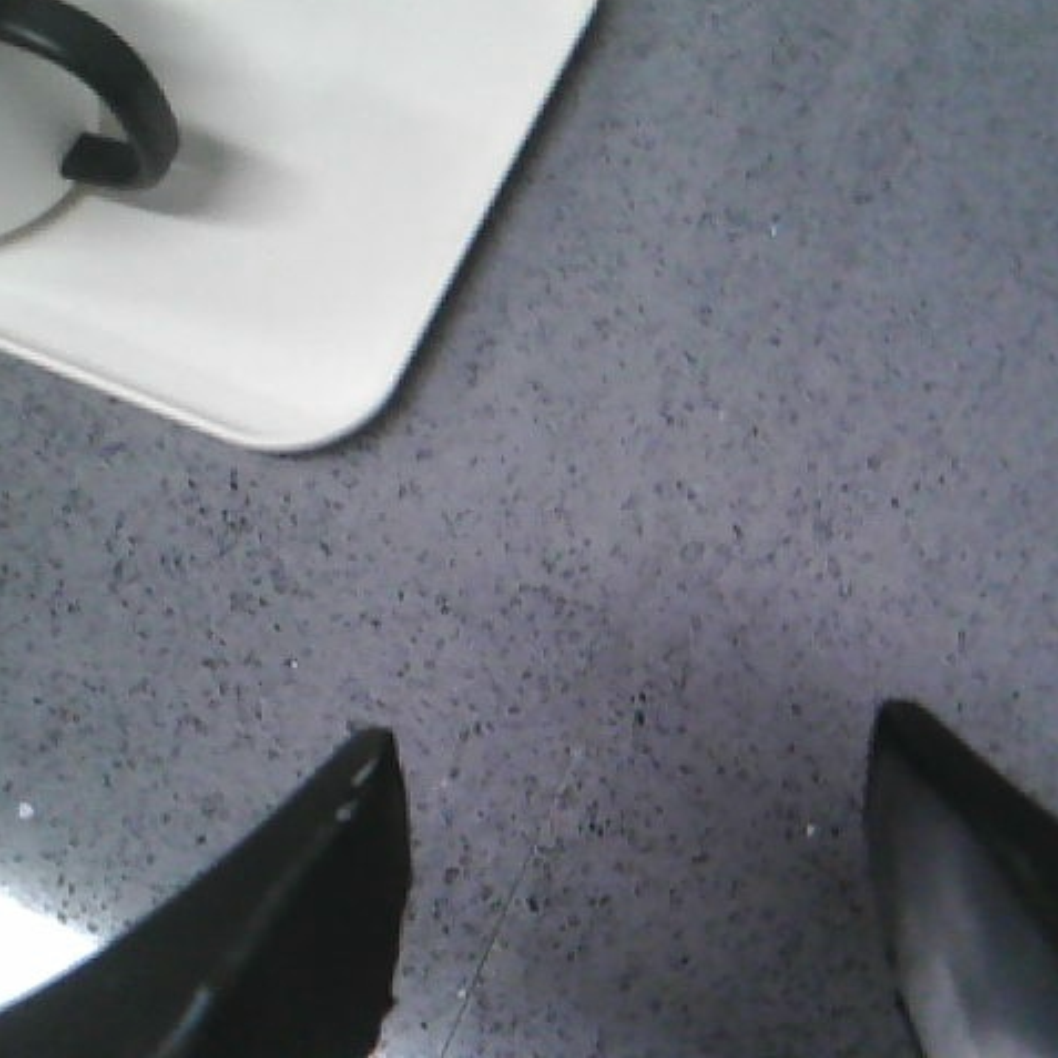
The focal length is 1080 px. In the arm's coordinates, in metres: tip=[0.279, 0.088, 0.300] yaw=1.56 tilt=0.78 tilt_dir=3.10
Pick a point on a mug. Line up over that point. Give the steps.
Mug: pixel (9, 120)
Where the gripper would land: (631, 909)
Gap right in the image ≈ -0.166 m
Gap up in the image ≈ 0.205 m
Image right, in the arm's axes = (cos(yaw), sin(yaw)) = (cos(1.56), sin(1.56)) = (0.011, 1.000)
Image up, in the arm's axes = (-sin(yaw), cos(yaw)) = (-1.000, 0.011)
Move = gap right × image right + gap up × image up = -0.166 × (0.011, 1.000) + 0.205 × (-1.000, 0.011) = (-0.207, -0.164) m
Goal = tip + move = (0.279, 0.088) + (-0.207, -0.164) = (0.072, -0.076) m
Length of the move = √((-0.207)² + (-0.164)²) = 0.264 m
Lined up before moving (within 0.02 m)? 0.264 ≥ 0.02, so no
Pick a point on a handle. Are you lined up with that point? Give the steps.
Handle: pixel (98, 47)
Where the gripper would land: (631, 909)
Gap right in the image ≈ -0.129 m
Gap up in the image ≈ 0.203 m
Image right, in the arm's axes = (cos(yaw), sin(yaw)) = (cos(1.56), sin(1.56)) = (0.011, 1.000)
Image up, in the arm's axes = (-sin(yaw), cos(yaw)) = (-1.000, 0.011)
Move = gap right × image right + gap up × image up = -0.129 × (0.011, 1.000) + 0.203 × (-1.000, 0.011) = (-0.204, -0.127) m
Goal = tip + move = (0.279, 0.088) + (-0.204, -0.127) = (0.075, -0.039) m
Length of the move = √((-0.204)² + (-0.127)²) = 0.240 m
Lined up (within 0.02 m)? 0.240 ≥ 0.02, so no
